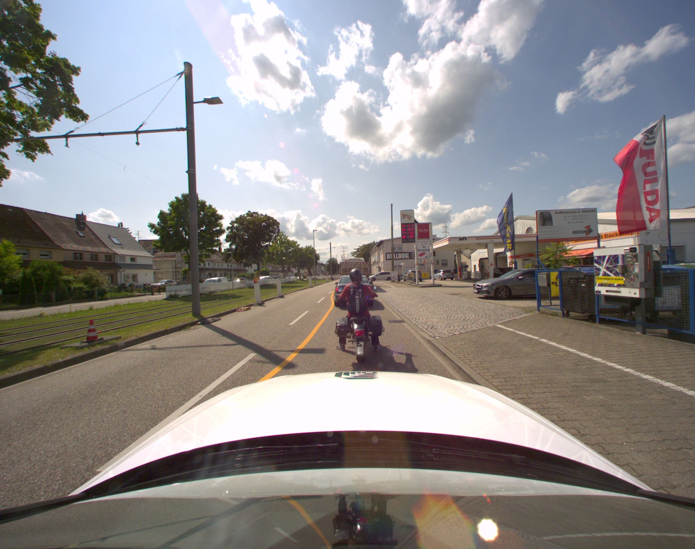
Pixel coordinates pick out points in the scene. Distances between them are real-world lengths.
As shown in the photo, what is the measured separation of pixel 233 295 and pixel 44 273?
15.5 m

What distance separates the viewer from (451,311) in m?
9.20

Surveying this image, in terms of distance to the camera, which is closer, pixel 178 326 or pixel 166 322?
pixel 178 326

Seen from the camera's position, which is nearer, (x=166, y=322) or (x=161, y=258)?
(x=166, y=322)

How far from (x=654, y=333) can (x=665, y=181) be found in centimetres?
621

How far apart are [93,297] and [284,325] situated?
25842mm

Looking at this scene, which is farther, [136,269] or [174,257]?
[174,257]

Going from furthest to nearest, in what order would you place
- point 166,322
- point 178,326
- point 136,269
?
point 136,269 → point 166,322 → point 178,326

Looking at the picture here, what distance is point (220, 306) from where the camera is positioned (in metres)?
14.5

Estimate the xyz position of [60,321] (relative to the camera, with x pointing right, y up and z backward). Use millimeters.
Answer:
(-12293, -2013, -10959)

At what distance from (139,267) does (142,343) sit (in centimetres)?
4290

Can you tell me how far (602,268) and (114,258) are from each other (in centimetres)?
4932

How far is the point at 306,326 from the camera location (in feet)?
25.2

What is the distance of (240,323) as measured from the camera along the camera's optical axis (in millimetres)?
8795

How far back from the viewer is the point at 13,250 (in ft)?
72.9

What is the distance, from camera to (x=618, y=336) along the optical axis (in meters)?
5.01

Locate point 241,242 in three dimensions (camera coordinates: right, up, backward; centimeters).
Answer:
(-1673, 452, -3937)

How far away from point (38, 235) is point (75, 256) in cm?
356

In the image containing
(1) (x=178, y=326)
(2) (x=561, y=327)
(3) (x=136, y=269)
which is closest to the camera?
(2) (x=561, y=327)

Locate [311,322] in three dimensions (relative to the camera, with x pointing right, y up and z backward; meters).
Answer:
(-1.30, -1.57, -8.40)

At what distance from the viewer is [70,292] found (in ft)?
76.4

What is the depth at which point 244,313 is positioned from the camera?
37.2 ft

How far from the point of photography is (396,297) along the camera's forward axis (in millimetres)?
15199
